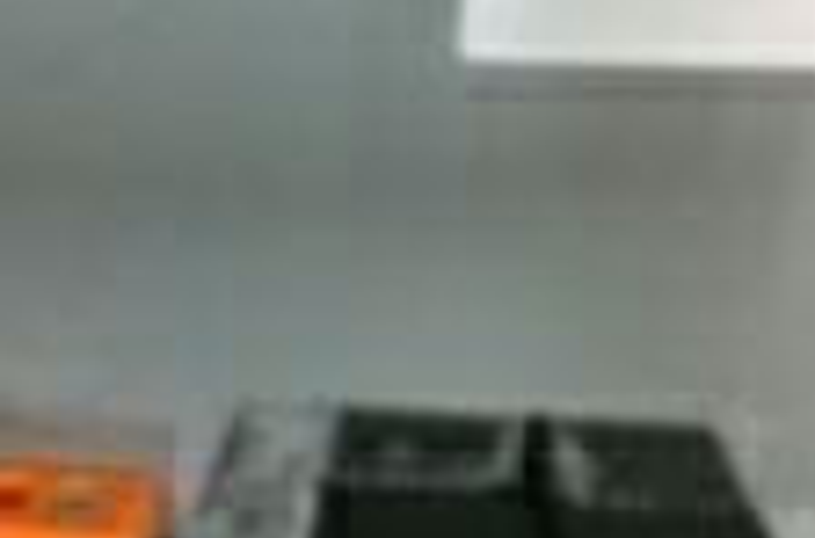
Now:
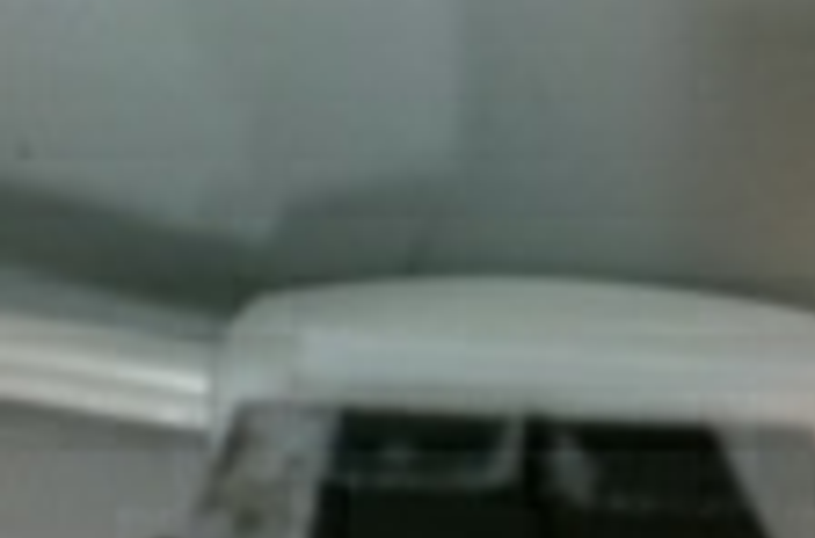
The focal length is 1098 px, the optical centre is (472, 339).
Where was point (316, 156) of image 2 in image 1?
out of view
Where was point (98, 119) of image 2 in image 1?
out of view
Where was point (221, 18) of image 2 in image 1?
out of view
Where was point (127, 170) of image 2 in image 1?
out of view
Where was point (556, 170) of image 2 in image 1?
out of view
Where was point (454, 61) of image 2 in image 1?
out of view
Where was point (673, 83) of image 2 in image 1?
out of view
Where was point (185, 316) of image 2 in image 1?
out of view
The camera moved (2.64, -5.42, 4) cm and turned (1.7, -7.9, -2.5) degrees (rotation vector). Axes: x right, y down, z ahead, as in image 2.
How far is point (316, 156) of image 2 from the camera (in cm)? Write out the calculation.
In image 1: out of view, so can't triangulate
Estimated depth ≈ 8.1 cm
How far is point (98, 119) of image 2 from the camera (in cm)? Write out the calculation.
In image 1: out of view, so can't triangulate
Estimated depth ≈ 8.2 cm
